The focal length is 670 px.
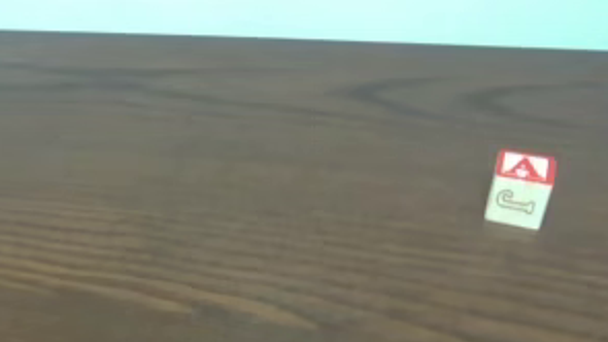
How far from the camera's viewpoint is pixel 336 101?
1.701ft

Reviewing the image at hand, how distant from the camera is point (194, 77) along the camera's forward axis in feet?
1.82

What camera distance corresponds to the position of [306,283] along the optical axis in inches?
13.73

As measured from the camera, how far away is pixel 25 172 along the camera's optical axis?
430mm

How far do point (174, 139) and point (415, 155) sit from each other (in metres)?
0.16

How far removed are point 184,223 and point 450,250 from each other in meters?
0.15

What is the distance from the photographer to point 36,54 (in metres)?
0.59

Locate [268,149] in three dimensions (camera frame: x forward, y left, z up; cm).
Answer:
(46.0, 2.5, 1.4)

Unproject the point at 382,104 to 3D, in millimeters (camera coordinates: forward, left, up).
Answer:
(516, -55, 48)

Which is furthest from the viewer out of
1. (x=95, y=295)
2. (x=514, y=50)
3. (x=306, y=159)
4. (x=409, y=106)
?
(x=514, y=50)

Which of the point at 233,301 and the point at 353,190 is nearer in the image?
the point at 233,301

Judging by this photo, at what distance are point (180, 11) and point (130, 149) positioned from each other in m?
0.24

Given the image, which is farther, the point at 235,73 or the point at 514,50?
the point at 514,50

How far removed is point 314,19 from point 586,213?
1.073 feet

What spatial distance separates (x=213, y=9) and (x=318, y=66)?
146 mm

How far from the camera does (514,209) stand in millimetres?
391

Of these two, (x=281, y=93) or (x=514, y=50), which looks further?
(x=514, y=50)

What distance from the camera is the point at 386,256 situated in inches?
14.60

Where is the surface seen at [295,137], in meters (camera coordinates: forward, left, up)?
(0.476, 0.008, 0.023)

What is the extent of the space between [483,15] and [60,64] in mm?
370

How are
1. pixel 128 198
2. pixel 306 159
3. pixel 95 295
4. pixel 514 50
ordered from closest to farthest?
pixel 95 295 < pixel 128 198 < pixel 306 159 < pixel 514 50

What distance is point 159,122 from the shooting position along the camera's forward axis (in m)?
0.49

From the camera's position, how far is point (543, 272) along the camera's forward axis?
36.4cm
